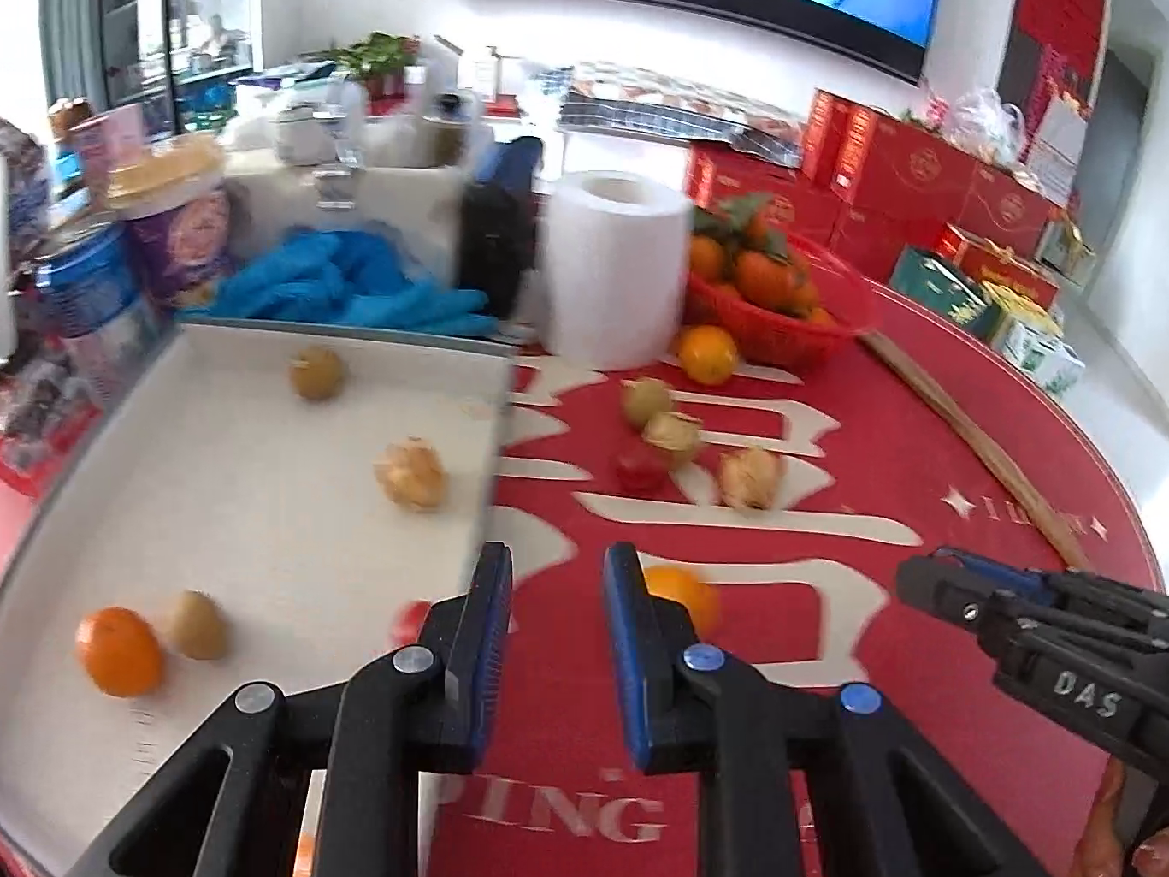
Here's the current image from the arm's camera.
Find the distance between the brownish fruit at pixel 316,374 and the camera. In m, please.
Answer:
It's about 0.250 m away.
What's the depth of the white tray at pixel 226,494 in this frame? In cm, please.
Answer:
I'd estimate 21.2 cm.
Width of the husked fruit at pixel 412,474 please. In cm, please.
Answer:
The husked fruit at pixel 412,474: about 2.7 cm.
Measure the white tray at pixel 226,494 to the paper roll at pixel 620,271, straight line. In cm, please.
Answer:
It comes to 22.5 cm.
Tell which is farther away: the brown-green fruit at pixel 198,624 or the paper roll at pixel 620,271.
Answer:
It would be the paper roll.
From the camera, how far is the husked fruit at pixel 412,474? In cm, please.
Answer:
The depth is 20.6 cm.
